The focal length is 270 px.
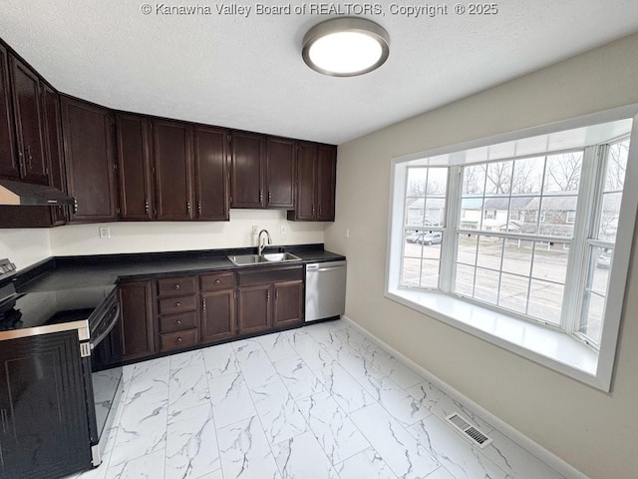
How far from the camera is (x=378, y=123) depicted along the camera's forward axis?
271cm

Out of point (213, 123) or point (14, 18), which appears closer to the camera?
point (14, 18)

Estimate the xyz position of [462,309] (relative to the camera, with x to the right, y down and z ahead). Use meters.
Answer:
(1.25, 0.62, 2.40)

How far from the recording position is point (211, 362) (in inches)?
104

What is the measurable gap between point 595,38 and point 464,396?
93.3 inches

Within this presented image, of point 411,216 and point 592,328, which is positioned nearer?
point 592,328

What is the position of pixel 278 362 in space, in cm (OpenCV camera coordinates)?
(-39, 119, 264)

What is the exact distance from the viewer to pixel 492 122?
6.27ft

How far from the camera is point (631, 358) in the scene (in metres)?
1.35

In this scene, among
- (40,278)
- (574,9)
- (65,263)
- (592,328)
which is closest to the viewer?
(574,9)

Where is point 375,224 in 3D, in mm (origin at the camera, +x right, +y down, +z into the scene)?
(629, -173, 3053)

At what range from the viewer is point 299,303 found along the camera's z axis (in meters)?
3.35

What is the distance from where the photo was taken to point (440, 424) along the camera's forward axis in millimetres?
1933

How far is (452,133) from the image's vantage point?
2182mm

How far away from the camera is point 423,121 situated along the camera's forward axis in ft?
7.93

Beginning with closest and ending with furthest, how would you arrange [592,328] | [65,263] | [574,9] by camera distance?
[574,9]
[592,328]
[65,263]

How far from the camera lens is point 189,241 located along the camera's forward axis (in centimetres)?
319

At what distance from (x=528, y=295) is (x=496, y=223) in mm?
633

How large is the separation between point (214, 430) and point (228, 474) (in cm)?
36

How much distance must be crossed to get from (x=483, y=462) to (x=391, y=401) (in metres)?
0.66

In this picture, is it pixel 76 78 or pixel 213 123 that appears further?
pixel 213 123

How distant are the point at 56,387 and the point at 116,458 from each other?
590 millimetres

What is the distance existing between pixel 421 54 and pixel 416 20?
0.90 feet
